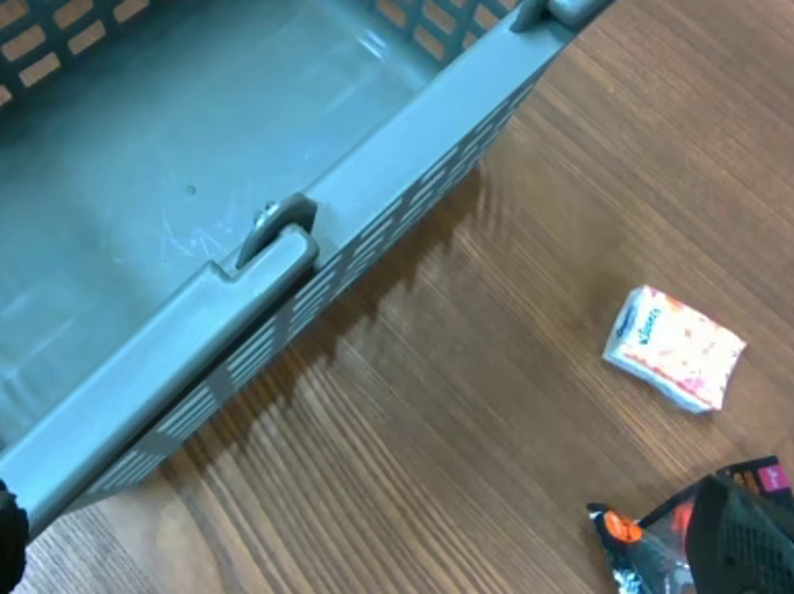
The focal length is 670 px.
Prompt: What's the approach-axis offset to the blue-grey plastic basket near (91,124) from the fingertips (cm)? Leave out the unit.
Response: 35.3

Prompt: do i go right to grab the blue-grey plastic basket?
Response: nope

